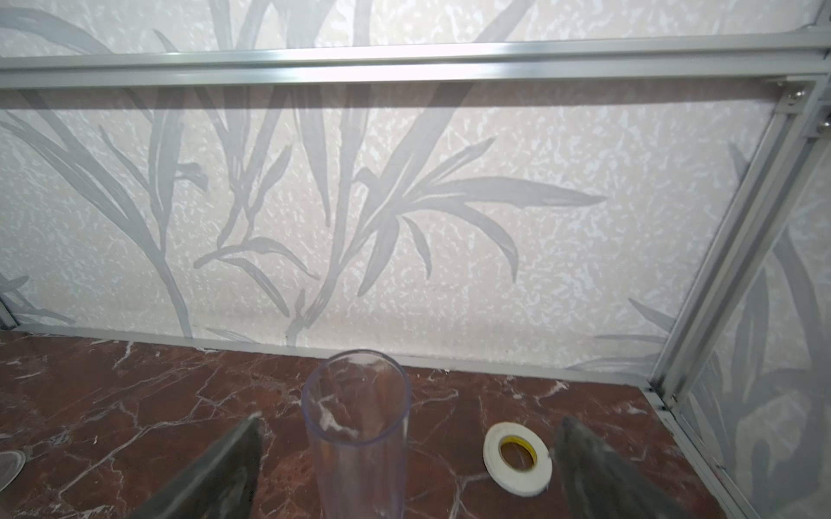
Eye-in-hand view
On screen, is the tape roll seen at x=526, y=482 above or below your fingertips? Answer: Below.
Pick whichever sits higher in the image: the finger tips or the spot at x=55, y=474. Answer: The finger tips.
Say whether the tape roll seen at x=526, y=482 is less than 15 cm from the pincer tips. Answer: No.
